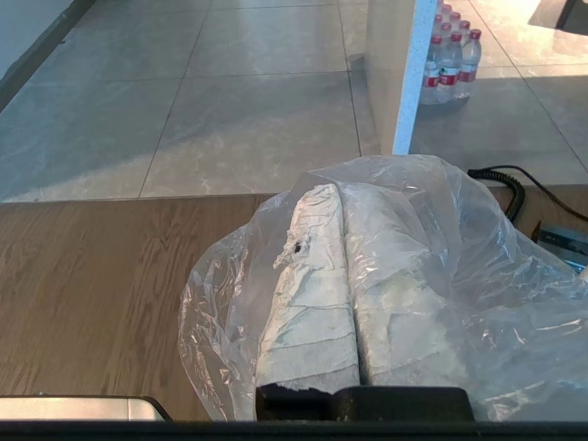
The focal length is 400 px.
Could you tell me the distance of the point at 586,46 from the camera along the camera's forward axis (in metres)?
1.477

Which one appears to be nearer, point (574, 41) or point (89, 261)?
point (89, 261)

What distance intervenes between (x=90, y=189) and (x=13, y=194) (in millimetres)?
212

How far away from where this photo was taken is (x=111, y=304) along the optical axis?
85.8 cm

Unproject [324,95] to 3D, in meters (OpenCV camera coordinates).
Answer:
(0.102, -0.424, 1.330)

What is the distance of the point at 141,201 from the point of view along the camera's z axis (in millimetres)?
1054

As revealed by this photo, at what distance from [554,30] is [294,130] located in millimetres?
1232

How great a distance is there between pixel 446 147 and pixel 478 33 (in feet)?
1.172

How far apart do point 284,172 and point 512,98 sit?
817 millimetres

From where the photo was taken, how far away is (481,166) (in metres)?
1.071

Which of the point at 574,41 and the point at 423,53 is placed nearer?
the point at 423,53

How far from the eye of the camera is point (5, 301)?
874 millimetres

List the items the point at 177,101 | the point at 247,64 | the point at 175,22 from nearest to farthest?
1. the point at 177,101
2. the point at 247,64
3. the point at 175,22

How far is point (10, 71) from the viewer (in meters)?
1.423

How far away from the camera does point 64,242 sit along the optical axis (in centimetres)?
97.4

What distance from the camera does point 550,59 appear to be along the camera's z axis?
142.2cm

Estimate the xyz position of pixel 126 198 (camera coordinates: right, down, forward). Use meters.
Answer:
(-0.449, -0.060, 1.063)

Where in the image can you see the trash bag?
(451,293)
